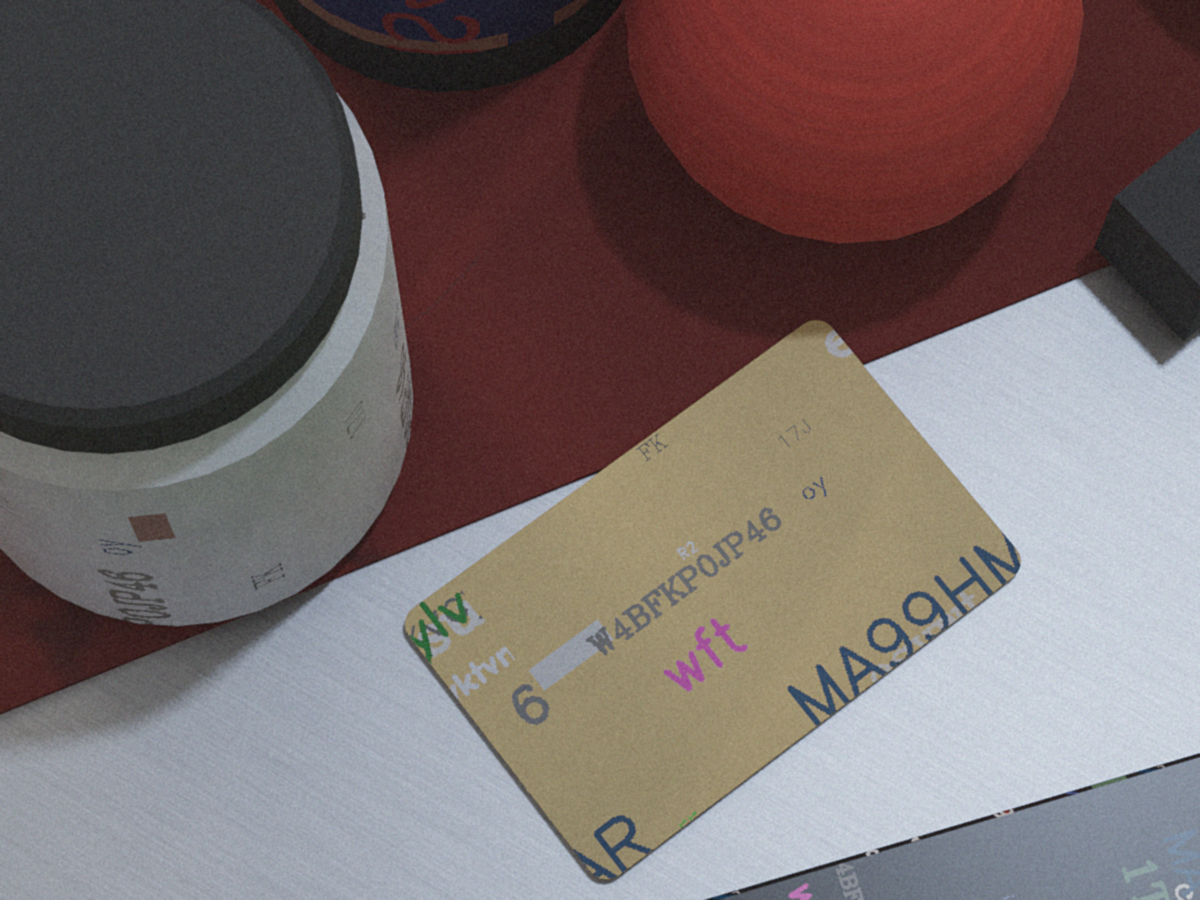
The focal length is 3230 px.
(1) How far is the card at 711,597 from where the picture was taken, in metres? Digits only.
Solution: 0.514
(2) How far apart are the spot at pixel 714,401 and the card at 711,597 in real space, point to point, in metres? Digits only.
Solution: 0.033
(3) What depth would a depth sensor at the camera report for the spot at pixel 714,401, in metres? Digits only.
Solution: 0.525
(4) please estimate depth for the spot at pixel 945,625
I need it in metres. Digits only.
Solution: 0.513
